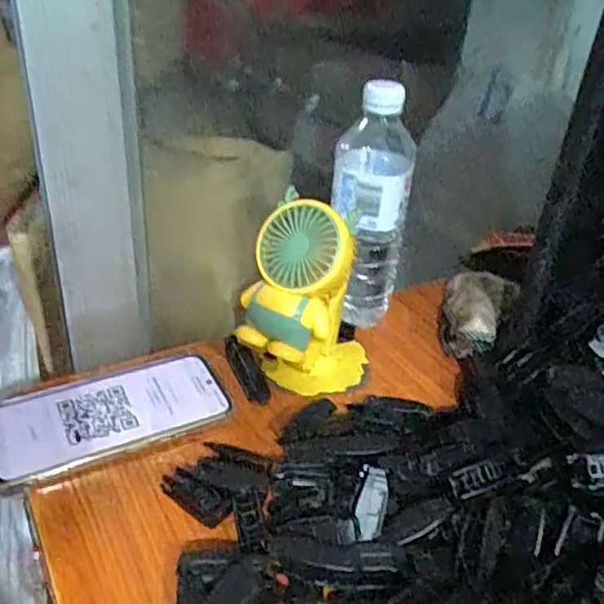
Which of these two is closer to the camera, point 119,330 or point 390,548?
point 390,548

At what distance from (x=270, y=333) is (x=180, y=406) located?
8.7cm

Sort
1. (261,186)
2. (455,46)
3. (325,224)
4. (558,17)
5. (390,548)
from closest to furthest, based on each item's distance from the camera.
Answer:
(390,548) → (325,224) → (261,186) → (558,17) → (455,46)

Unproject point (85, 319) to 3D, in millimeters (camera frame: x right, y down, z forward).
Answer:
(-168, 14, 483)

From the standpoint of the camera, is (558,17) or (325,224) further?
(558,17)

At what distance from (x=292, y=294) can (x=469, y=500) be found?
0.552ft

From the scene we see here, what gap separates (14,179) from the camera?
1.648m

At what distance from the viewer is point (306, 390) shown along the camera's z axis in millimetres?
498

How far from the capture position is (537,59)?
95.8 centimetres

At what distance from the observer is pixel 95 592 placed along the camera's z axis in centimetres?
34.0

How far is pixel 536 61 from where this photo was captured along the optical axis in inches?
37.73

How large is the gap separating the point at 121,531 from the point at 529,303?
322 mm

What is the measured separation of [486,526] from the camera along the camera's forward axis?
1.153ft

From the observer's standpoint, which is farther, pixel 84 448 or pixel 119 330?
pixel 119 330

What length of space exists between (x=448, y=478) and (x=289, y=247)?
182mm

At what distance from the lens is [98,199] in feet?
1.629

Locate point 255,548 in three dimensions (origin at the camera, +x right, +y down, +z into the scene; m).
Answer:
(-0.026, 0.139, 0.350)

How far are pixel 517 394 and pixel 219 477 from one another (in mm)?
211

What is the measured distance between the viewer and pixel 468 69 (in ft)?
3.453

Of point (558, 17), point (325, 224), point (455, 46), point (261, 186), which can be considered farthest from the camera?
point (455, 46)

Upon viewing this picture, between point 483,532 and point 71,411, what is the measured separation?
283 mm

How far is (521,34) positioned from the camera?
0.943 m

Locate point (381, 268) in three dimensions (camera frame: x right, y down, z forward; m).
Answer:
(0.070, -0.029, 0.550)
